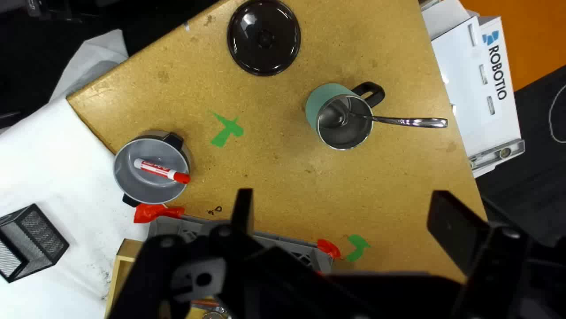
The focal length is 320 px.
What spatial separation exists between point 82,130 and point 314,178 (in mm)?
435

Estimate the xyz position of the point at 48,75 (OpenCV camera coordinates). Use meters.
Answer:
(-0.947, -0.347, 1.308)

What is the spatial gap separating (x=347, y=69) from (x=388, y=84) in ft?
0.28

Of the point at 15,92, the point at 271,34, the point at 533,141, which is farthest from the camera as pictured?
the point at 533,141

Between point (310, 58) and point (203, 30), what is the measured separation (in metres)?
0.18

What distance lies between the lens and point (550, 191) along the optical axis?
1975 mm

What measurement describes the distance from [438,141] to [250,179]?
389mm

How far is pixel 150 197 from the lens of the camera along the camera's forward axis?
583 millimetres

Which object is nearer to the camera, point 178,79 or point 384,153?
point 178,79

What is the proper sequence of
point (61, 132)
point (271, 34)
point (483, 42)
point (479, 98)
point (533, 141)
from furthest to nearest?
point (533, 141) → point (479, 98) → point (483, 42) → point (61, 132) → point (271, 34)

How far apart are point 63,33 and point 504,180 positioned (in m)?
2.32

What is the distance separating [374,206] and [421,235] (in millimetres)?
151

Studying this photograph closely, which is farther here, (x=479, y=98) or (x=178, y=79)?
(x=479, y=98)

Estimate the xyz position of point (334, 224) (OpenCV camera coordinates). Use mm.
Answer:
(113, 138, 712)

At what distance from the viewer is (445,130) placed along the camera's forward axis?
652mm

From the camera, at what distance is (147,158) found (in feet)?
1.95

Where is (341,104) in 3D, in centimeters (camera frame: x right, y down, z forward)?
(9.6, -9.5, 54.3)

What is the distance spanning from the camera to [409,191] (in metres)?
0.70

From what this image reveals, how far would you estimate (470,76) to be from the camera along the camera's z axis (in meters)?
0.85

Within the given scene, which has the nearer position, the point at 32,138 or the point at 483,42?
the point at 32,138

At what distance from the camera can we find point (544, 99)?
173.1 cm

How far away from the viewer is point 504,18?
0.97 metres

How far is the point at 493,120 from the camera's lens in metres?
0.92
